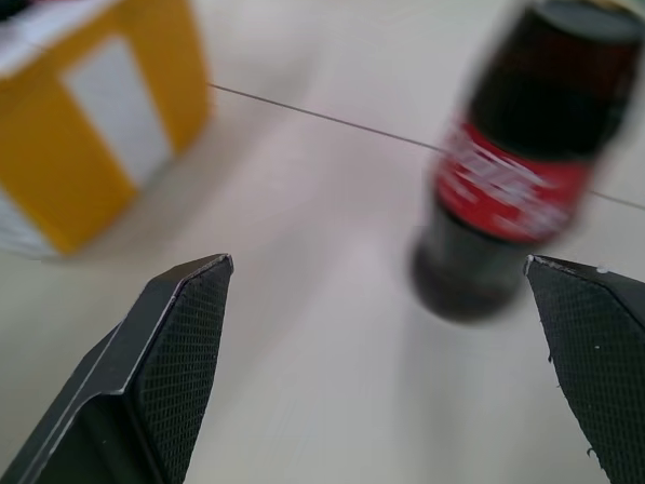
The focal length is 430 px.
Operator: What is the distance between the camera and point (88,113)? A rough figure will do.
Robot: About 8 inches
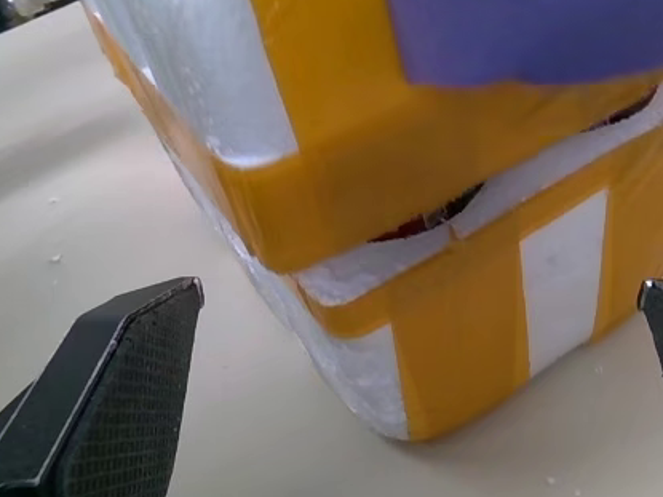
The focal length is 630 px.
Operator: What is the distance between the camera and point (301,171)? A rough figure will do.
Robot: About 5 inches
